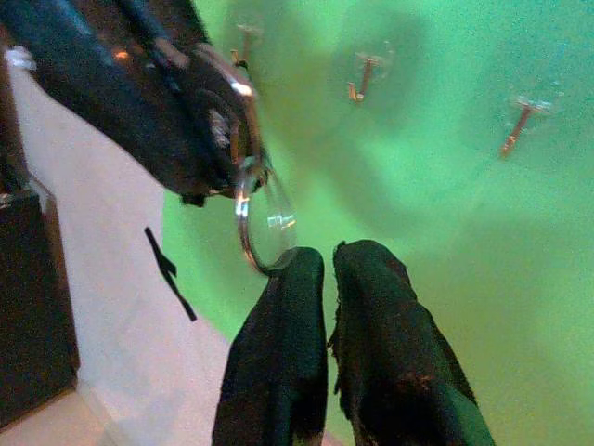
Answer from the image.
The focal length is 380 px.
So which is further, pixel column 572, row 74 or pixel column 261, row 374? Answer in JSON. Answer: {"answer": "pixel column 572, row 74"}
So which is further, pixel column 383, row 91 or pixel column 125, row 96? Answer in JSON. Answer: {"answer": "pixel column 383, row 91"}
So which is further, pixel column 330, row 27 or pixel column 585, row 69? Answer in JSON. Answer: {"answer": "pixel column 330, row 27"}
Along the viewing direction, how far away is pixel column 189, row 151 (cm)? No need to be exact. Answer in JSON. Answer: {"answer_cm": 7}
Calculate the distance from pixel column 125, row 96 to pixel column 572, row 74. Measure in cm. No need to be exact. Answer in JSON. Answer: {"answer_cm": 18}
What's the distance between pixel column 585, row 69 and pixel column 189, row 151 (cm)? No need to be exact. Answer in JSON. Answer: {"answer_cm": 17}
